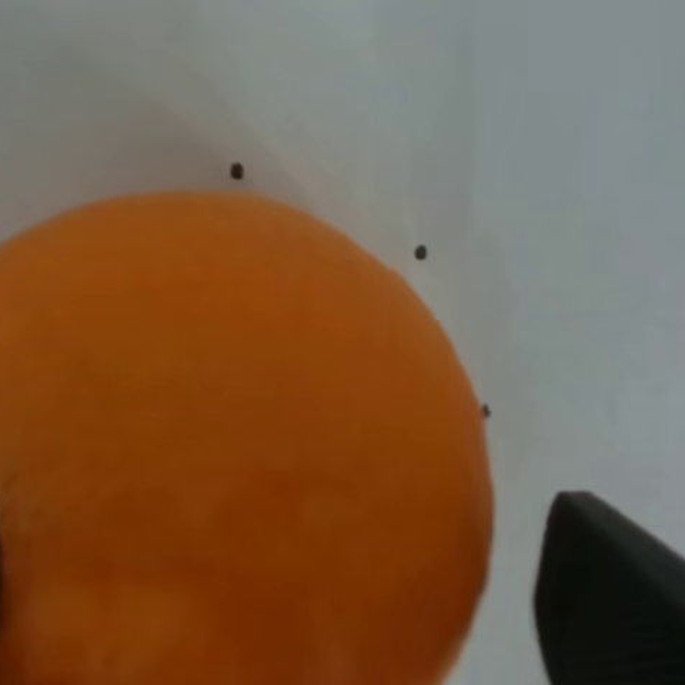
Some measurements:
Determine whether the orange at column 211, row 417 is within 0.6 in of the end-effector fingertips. No.
